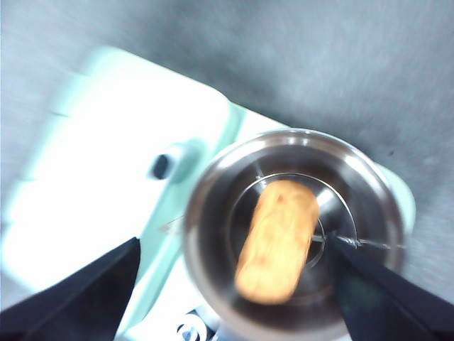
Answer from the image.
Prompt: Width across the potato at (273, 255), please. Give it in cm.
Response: 4.3 centimetres.

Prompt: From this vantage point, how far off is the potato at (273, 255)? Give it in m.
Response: 0.224 metres.

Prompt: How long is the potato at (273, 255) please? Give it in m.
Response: 0.092 metres.

